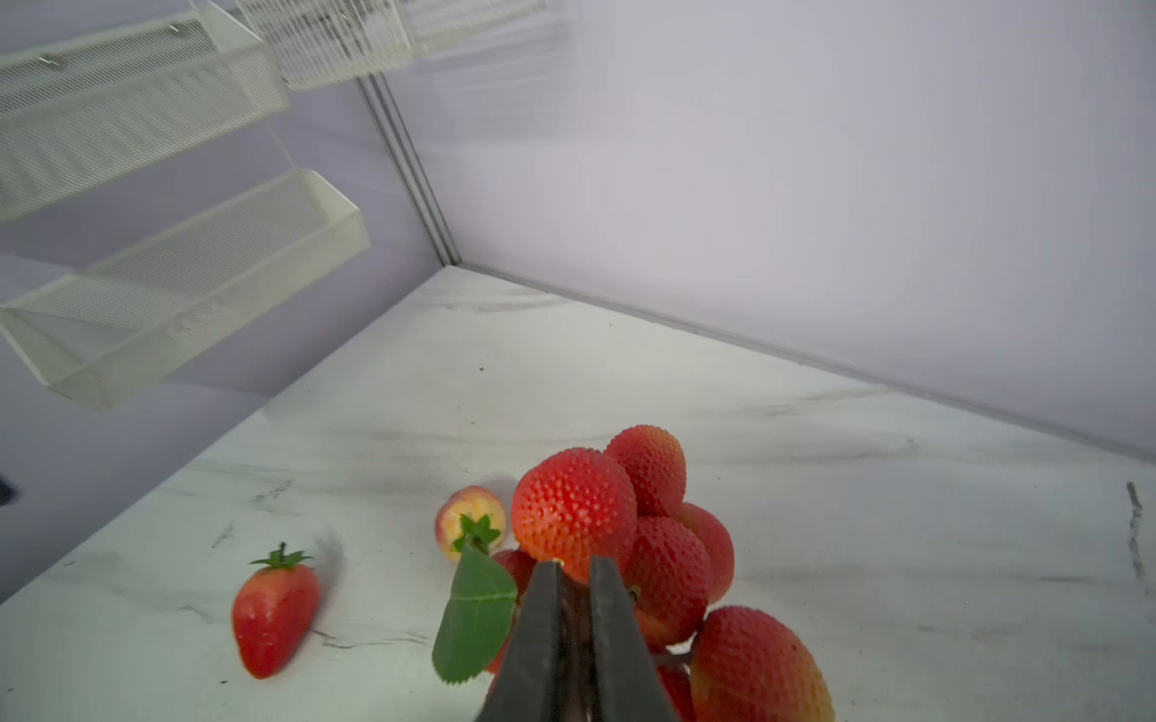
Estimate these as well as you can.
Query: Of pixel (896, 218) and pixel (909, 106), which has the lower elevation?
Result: pixel (896, 218)
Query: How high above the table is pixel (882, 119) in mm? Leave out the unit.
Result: 205
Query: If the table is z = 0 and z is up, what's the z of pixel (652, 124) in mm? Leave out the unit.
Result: 206
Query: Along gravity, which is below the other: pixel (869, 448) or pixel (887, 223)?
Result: pixel (869, 448)
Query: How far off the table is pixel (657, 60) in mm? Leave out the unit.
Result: 256
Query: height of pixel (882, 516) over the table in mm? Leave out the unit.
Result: 0
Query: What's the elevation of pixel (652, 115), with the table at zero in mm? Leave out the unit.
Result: 214
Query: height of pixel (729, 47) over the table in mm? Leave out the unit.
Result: 259
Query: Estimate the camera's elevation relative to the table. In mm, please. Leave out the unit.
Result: 333
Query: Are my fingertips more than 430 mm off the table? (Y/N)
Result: N
